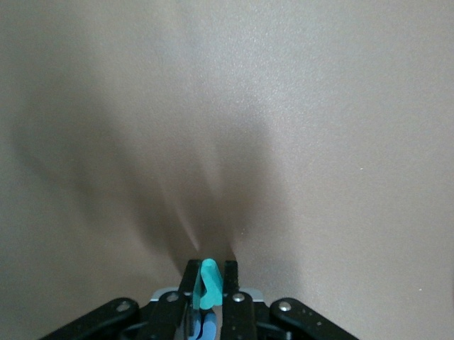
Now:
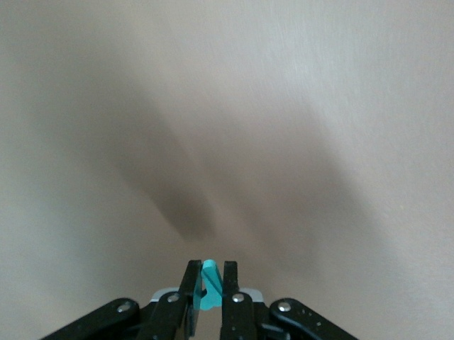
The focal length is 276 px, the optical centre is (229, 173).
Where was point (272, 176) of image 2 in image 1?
[235, 95]
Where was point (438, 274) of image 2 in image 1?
[369, 255]
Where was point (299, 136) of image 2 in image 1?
[281, 57]
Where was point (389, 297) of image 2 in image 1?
[315, 272]
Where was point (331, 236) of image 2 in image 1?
[278, 186]
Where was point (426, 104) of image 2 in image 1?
[415, 69]
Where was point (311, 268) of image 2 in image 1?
[244, 219]
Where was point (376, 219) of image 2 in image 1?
[330, 179]
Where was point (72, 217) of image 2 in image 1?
out of view
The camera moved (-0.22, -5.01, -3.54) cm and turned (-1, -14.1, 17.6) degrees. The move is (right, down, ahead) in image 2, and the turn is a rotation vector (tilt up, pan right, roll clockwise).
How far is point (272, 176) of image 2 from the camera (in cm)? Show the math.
In image 1: (235, 95)
Lens distortion: small
Without the rotation = (235, 95) rotated by (1, 14.1, -17.6) degrees = (278, 79)
Shift in y = 79 - 176 = -97 px
Pixels from centre = 79 - 173 = -94 px
Depth = (focal length * move down - pixels from centre * move ahead) / shift = (276 * (-5.01) - (-94) * (-3.54)) / (-97) = (-1382.76 - 332.76) / (-97) = -1715.52 / (-97) = 17.7 cm
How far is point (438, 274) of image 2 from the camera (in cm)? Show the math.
In image 1: (369, 255)
Lens distortion: small
Without the rotation = (369, 255) rotated by (1, 14.1, -17.6) degrees = (490, 199)
Shift in y = 199 - 274 = -75 px
Pixels from centre = 199 - 173 = 26 px
Depth = (focal length * move down - pixels from centre * move ahead) / shift = (276 * (-5.01) - 26 * (-3.54)) / (-75) = (-1382.76 - (-92.04)) / (-75) = -1290.72 / (-75) = 17.2 cm
